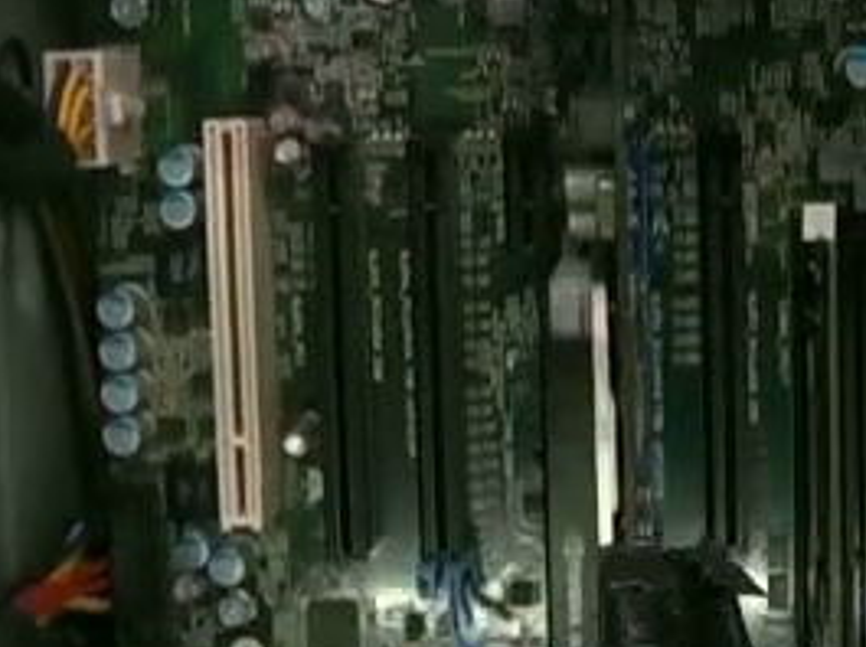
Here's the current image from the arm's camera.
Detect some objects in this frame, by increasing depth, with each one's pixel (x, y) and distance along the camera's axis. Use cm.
1. white PCI slot: [236, 155], 26.5 cm
2. blue capacitor: [181, 165], 27.1 cm
3. blue capacitor: [119, 393], 27.1 cm
4. blue capacitor: [116, 351], 27.2 cm
5. blue capacitor: [122, 436], 27.3 cm
6. black RAM slot: [723, 253], 27.5 cm
7. black RAM slot: [436, 263], 27.6 cm
8. black RAM slot: [338, 344], 27.7 cm

